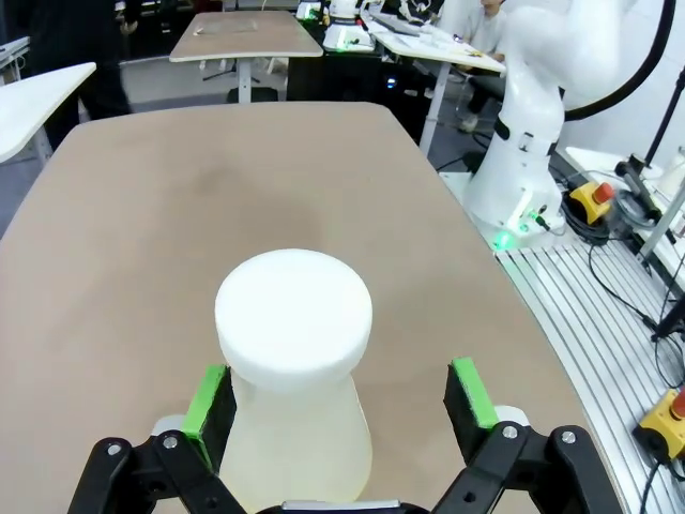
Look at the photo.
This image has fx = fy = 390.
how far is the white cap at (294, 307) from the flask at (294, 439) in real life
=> 5.1 cm
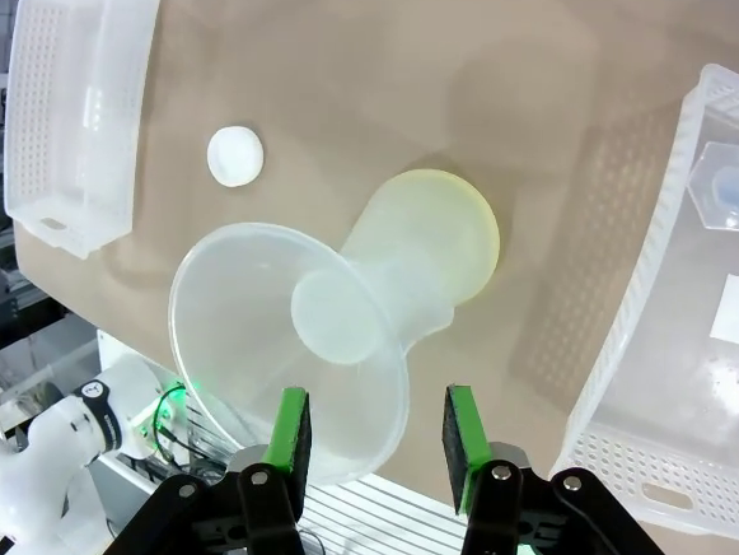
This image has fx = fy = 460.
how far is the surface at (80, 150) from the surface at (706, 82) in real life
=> 61.7 cm
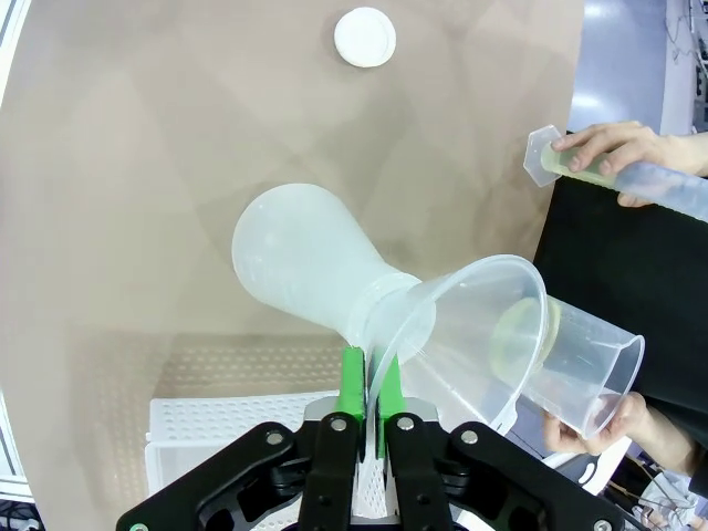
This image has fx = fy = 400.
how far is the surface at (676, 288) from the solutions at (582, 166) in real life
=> 20.1 cm
